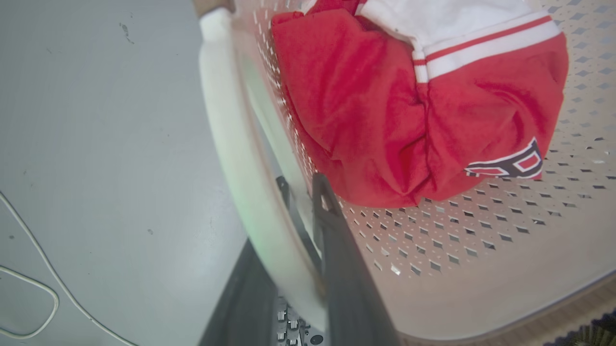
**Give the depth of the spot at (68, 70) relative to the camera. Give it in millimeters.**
Approx. 413 millimetres

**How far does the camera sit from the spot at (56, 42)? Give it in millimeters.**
Approx. 411 millimetres

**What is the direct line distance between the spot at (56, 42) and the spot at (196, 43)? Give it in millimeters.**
Approx. 278 millimetres

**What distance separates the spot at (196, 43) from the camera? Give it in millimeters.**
Approx. 400 millimetres

